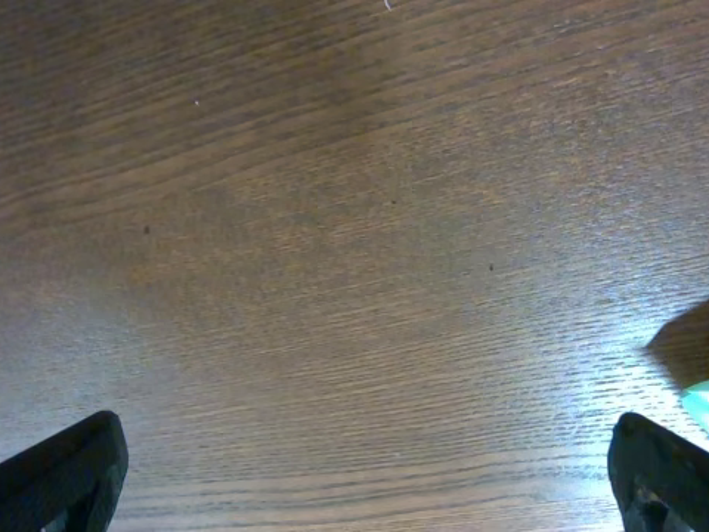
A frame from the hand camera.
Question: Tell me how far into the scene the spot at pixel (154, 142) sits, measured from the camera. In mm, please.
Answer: Roughly 190 millimeters from the viewpoint.

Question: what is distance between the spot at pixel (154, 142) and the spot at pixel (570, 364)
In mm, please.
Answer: I get 187 millimeters.

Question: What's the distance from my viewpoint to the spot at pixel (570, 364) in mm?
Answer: Somewhere near 189 millimeters.

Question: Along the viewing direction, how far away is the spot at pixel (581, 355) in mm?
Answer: Approximately 188 millimeters.

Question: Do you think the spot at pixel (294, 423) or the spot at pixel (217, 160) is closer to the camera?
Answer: The spot at pixel (217, 160) is closest.

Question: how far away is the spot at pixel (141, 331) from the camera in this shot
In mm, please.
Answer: Looks like 216 millimeters.

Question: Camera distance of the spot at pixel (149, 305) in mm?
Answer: 211 millimeters, roughly.

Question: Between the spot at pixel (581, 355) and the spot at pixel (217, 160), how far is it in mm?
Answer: I get 162 millimeters.

